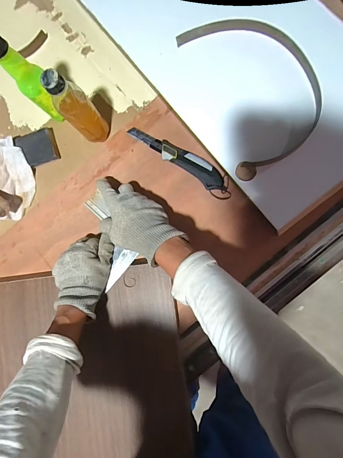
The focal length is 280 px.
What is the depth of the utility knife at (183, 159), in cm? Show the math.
Edges: (134, 127), (224, 191)
Real span across the line of sight ≈ 20.5 cm
Apparent span = √((224 - 134)² + (191 - 127)²) = 110 px
Depth = focal length · real span / apparent span = 280 · 20.5 / 110 = 52.2 cm
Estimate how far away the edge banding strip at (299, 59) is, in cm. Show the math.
Edges: (214, 21), (289, 154)
Real span across the line of sight ≈ 26.2 cm
Apparent span = √((289 - 214)² + (154 - 21)²) = 153 px
Depth = focal length · real span / apparent span = 280 · 26.2 / 153 = 47.9 cm
